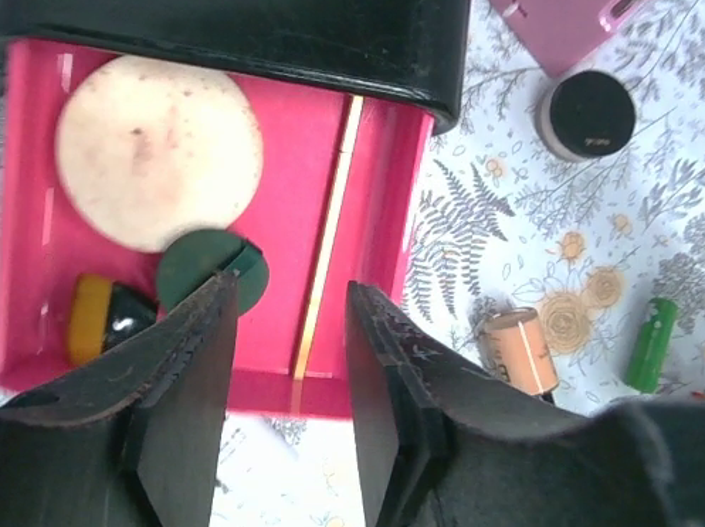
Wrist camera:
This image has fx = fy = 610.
### Tell me the along-axis distance from the gripper's tips to the green cylinder seen at (648,354). [cm] No need to be exact. Reply in plain English.
12 cm ahead.

### How far does the camera sit from the thin pale yellow stick seen at (331,224) in cm? No need to be exact. Reply in plain English.
Roughly 29 cm from the viewpoint.

### Compared with the jaws, is the green cylinder seen at (648,354) on the left or the right? Reply in plain English.
The answer is right.

### The thin pale yellow stick seen at (331,224) sits on which side of the fingers, left or right? Reply in plain English.
The answer is right.

